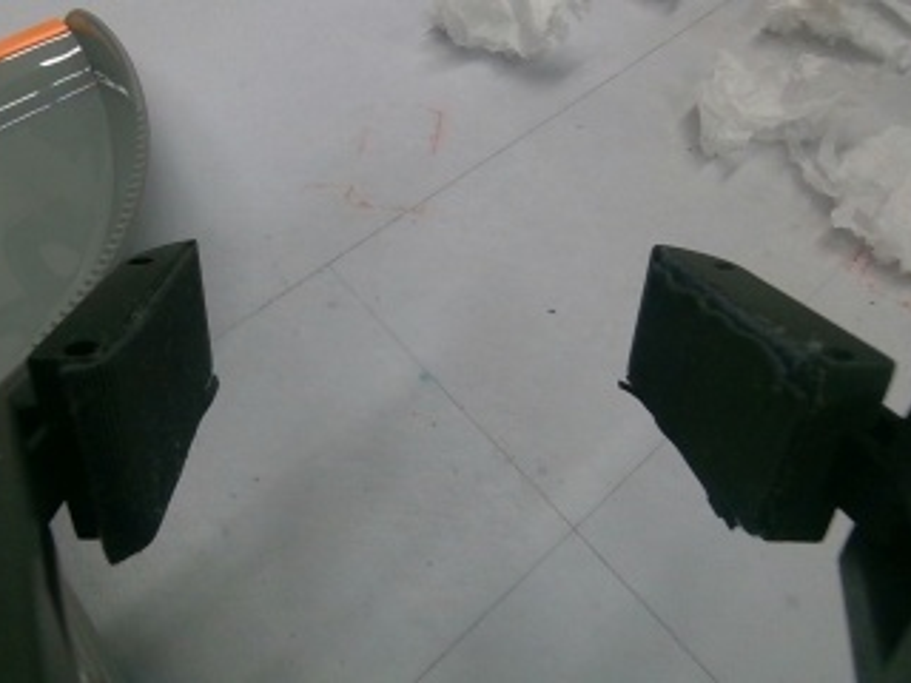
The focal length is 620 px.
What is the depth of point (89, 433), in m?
0.074
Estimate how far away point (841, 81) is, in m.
0.200
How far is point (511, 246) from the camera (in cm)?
17.4
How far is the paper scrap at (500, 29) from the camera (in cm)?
21.3
